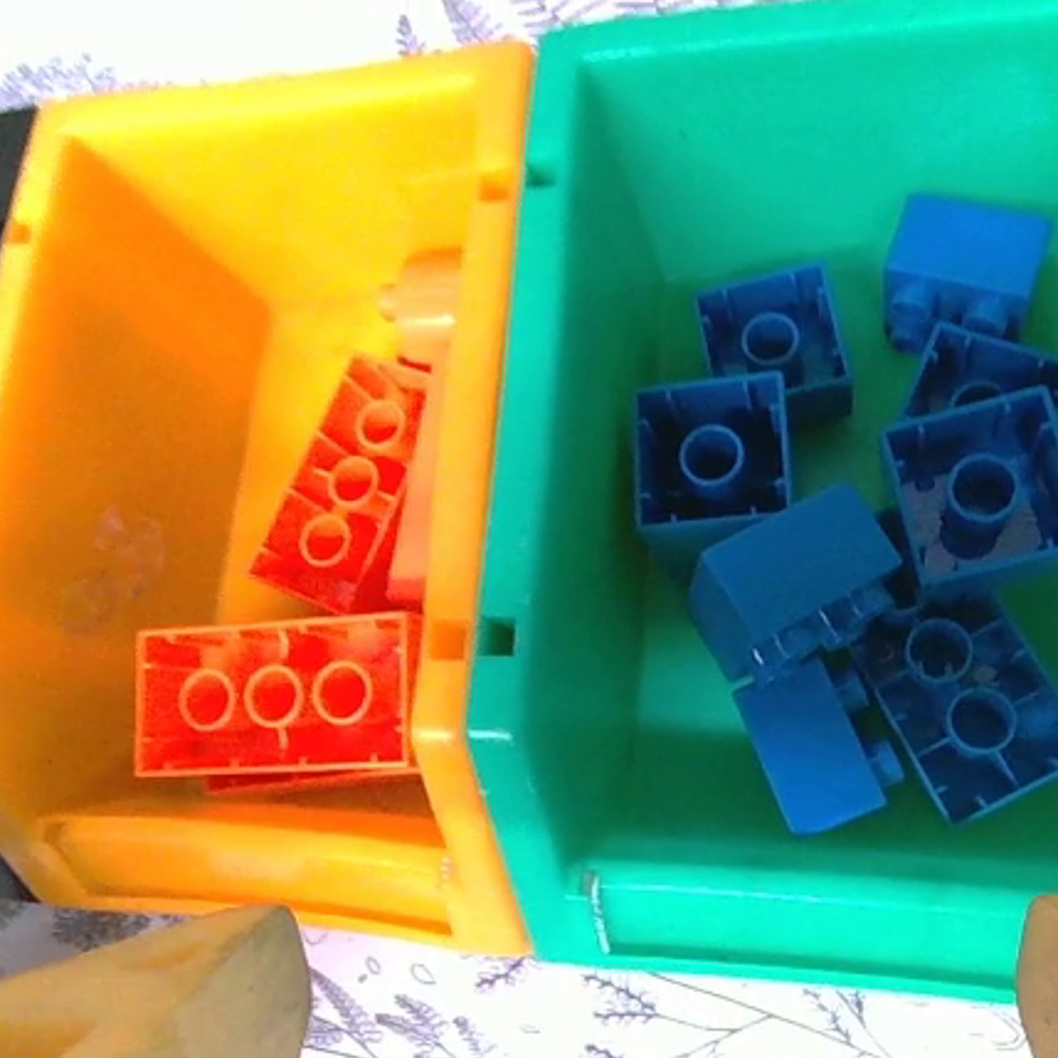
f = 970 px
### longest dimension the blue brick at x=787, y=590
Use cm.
3.9cm

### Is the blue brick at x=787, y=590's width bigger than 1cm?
yep

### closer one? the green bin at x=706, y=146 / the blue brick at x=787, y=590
the blue brick

